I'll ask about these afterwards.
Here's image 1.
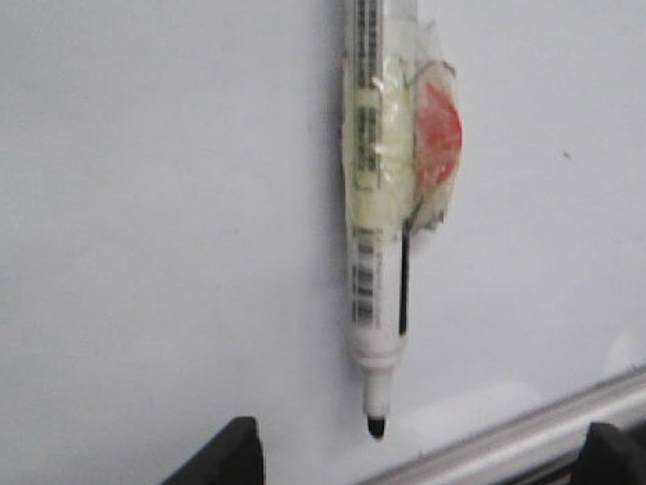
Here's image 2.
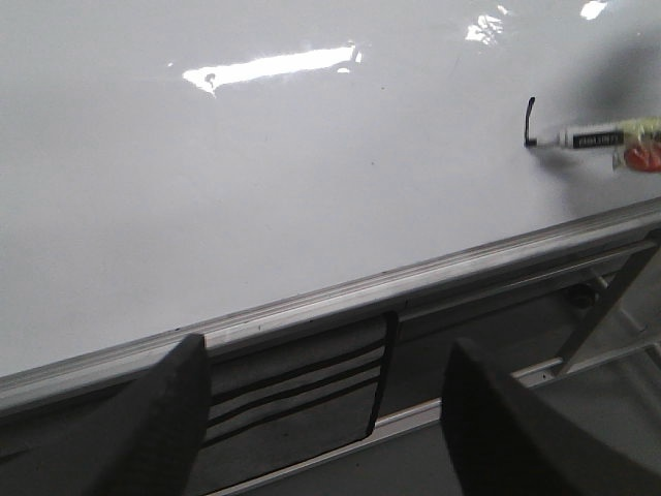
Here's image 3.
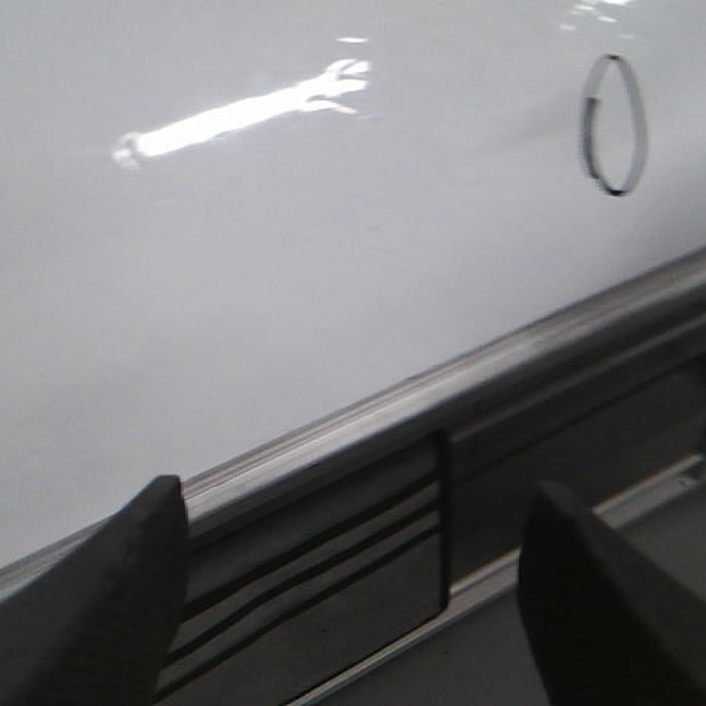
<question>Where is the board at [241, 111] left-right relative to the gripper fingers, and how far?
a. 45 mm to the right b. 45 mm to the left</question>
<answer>b.</answer>
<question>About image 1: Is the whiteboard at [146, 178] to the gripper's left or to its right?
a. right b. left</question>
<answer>b.</answer>
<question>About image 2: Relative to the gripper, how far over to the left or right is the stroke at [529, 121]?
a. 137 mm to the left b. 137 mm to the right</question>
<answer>b.</answer>
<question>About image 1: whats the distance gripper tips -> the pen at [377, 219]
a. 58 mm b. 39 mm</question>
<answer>a.</answer>
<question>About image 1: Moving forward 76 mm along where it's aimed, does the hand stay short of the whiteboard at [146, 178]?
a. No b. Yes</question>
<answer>a.</answer>
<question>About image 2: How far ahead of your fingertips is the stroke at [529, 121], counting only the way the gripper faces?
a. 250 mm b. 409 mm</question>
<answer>a.</answer>
